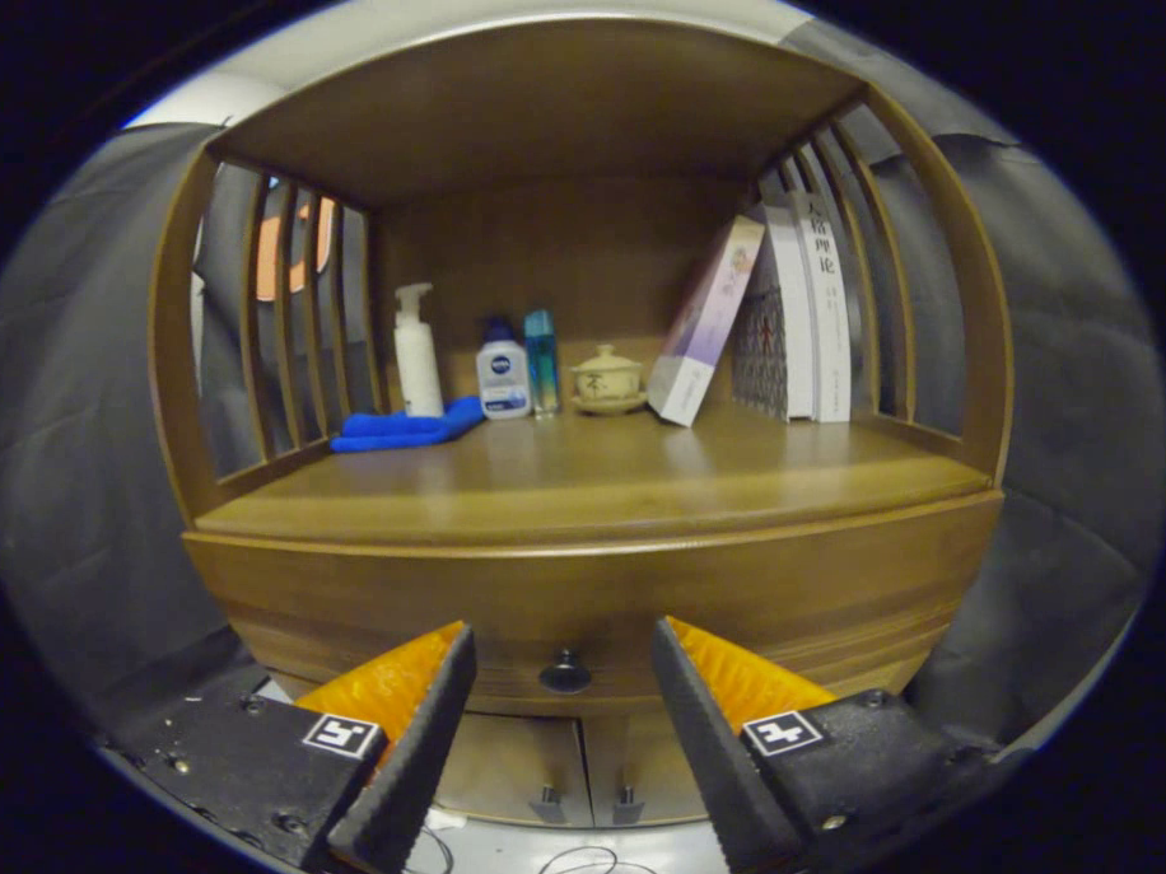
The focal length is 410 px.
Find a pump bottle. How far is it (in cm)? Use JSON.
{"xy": [414, 349], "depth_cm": 43.4}
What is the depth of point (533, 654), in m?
0.18
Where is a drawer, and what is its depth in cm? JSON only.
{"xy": [592, 597], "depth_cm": 16.9}
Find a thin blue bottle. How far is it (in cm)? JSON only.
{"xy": [542, 360], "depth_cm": 47.1}
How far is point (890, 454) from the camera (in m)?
0.22
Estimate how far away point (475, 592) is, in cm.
17.3
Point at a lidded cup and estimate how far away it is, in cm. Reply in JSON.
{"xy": [606, 379], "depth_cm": 42.7}
